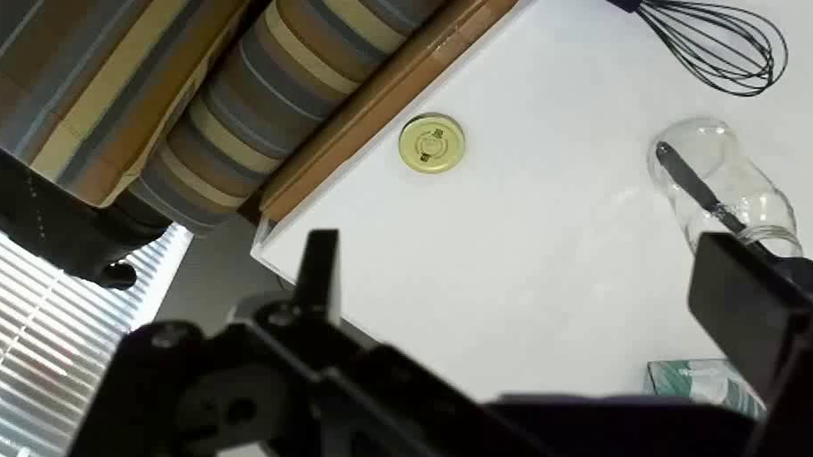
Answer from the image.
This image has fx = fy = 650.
With respect to the gold jar lid, is the whisk on the right or the left as seen in the photo?
Options: right | left
right
To get to the whisk, does the gold jar lid need to travel up or down in the frame?
Options: up | down
up
Is the gold jar lid wider than 3.5 inches in width?
Options: No | Yes
No
